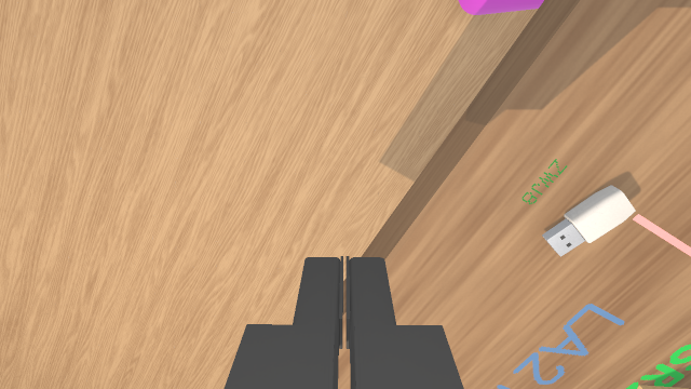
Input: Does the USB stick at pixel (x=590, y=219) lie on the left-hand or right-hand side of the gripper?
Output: Right
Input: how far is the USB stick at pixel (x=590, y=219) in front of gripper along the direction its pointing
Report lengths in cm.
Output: Around 2.7 centimeters
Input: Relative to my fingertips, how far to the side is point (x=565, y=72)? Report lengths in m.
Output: 0.080 meters right
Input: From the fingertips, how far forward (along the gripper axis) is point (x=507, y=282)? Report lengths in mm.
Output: Around 37 millimeters
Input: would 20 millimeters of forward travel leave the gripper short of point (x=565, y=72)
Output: Yes
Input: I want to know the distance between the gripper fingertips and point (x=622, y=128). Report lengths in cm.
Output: Around 12.0 centimeters
